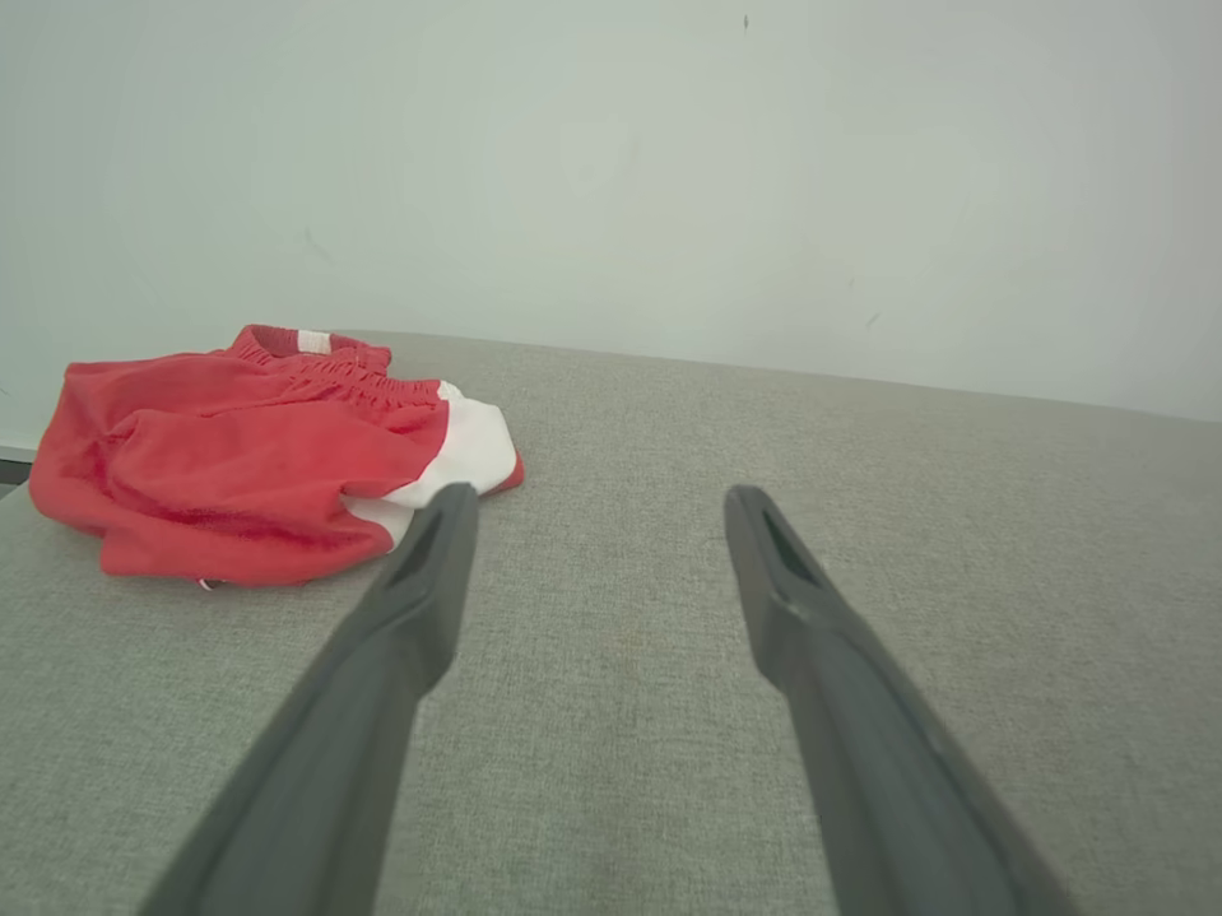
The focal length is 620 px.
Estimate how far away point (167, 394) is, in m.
0.29
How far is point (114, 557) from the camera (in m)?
0.24
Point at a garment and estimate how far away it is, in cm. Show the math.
Location: (246, 460)
Edges: (36, 505), (493, 407)
Span in the image = sqrt((493 - 36)^2 + (505 - 407)^2) = 467 px
True span ≈ 20.7 cm
Depth = focal length * true span / span in the image = 620 * 20.7 / 467 = 27.5 cm
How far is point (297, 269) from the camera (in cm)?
66.3
